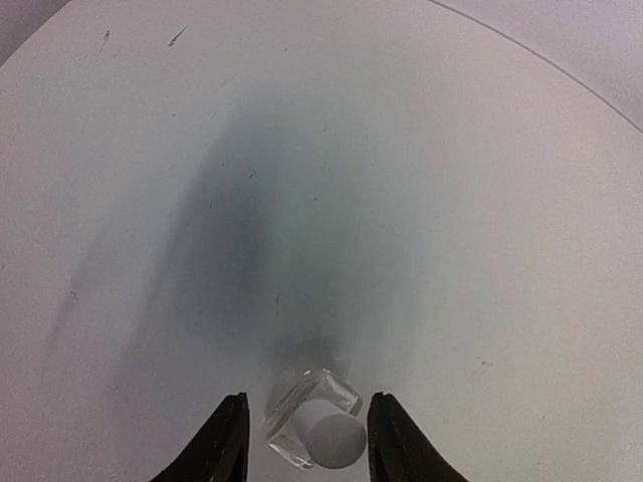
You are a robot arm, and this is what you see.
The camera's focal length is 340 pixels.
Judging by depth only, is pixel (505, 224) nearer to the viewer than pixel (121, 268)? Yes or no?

No.

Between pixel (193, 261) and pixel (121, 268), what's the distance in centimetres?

Approx. 3.8 centimetres.

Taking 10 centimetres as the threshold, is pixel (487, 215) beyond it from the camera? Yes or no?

Yes.

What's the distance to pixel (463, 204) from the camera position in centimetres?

Approx. 19.4 centimetres.

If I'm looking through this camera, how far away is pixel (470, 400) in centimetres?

Approx. 14.8 centimetres.

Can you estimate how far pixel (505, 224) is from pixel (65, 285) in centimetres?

Approx. 25.4 centimetres.

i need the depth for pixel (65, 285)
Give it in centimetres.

Approx. 14.0 centimetres.

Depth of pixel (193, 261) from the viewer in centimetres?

Approx. 15.6 centimetres.

